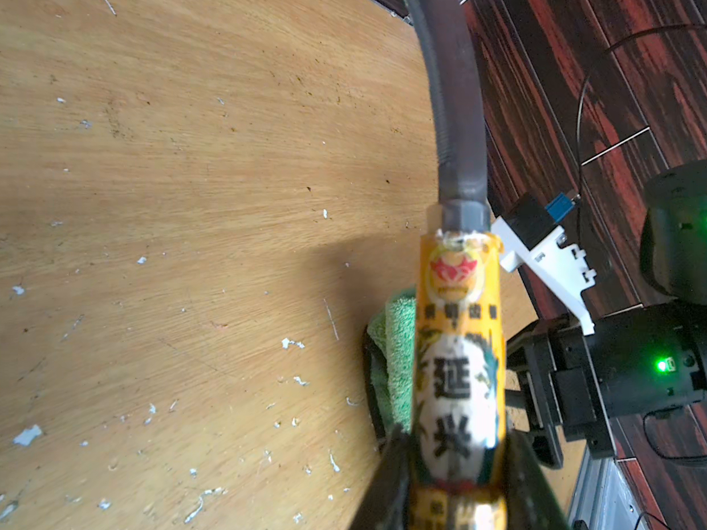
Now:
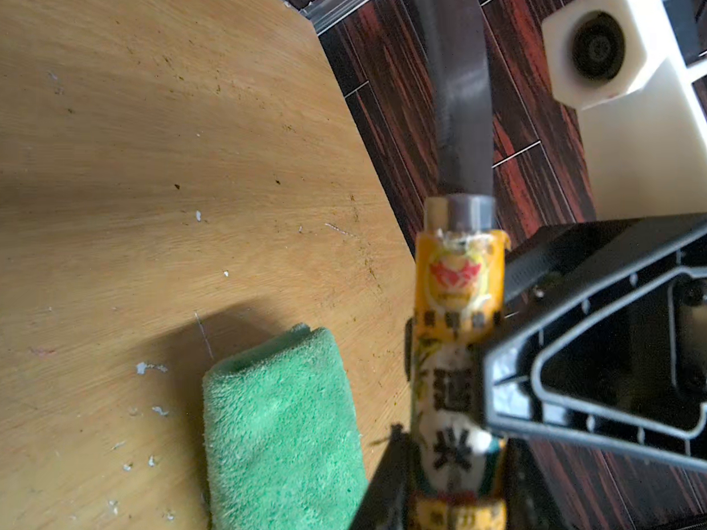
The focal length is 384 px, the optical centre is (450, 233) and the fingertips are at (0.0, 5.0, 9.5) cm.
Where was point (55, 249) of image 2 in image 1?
[226, 243]
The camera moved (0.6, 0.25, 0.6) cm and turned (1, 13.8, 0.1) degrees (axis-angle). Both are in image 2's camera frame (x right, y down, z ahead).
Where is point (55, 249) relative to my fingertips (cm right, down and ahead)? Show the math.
Match in image 1: (226, 243)
Lens distortion: small
With the camera's turn undone = (226, 243) rotated by (-1, -13.8, -0.1) degrees = (78, 253)
Disparity in x = 78 - 55 = 23 px
Pixels from centre = 78 - 450 = -372 px
Depth = (focal length * move right - pixels from centre * move ahead) / disparity = (384 * 0.6 - (-372) * 0.6) / 23 = (230.4 - (-223.2)) / 23 = 453.6 / 23 = 19.7 cm
Right of the camera = (x - centre x) * depth / focal length = (55 - 450) * 19.7 / 384 = -20.3 cm
Down from the camera = (y - centre y) * depth / focal length = (249 - 233) * 19.7 / 384 = 0.8 cm
From the fingertips = (right, down, depth) - fingertips = (-20.3, 0.8, 19.7) - (0.0, 5.0, 9.5) = (-20.3, -4.2, 10.2) cm
Would the fingertips close on that exact spot? no
